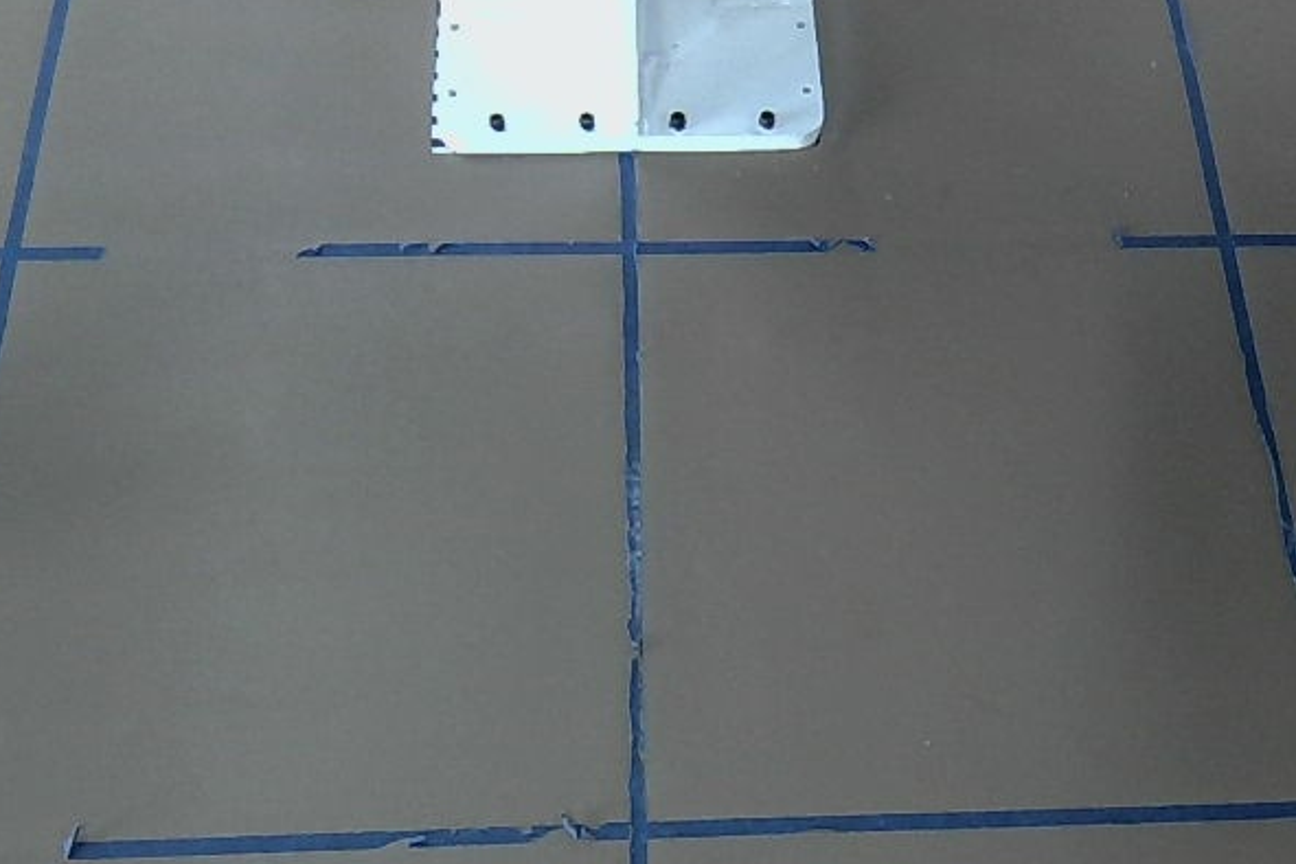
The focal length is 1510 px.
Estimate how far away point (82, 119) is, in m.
1.018
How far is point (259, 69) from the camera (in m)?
1.047
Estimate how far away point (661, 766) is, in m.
0.849
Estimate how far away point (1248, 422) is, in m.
0.963
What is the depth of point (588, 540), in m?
0.913
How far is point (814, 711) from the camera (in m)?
0.871
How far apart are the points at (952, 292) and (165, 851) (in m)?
0.594
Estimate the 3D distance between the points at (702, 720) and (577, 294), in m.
0.304
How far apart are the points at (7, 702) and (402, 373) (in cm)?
30.2
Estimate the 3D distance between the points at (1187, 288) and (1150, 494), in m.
0.165
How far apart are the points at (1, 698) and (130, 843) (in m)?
0.120
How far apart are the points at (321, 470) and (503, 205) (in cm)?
22.6
